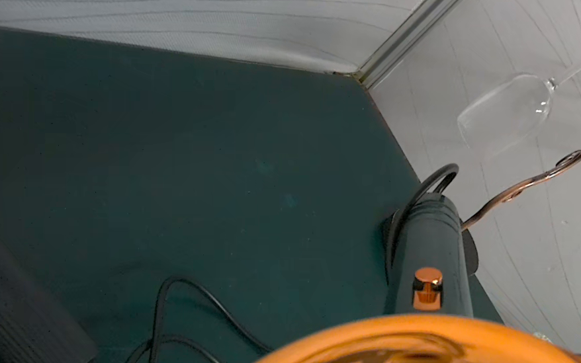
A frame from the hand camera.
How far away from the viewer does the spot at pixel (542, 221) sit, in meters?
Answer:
0.641 meters.
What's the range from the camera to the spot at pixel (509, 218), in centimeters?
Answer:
67.9 centimeters.
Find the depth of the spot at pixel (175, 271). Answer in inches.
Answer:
14.9 inches.
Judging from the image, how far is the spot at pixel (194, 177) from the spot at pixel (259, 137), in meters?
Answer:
0.107 meters.
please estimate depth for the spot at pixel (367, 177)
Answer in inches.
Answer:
24.3 inches.
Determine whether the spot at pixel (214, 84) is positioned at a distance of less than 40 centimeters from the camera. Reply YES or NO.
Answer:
NO.
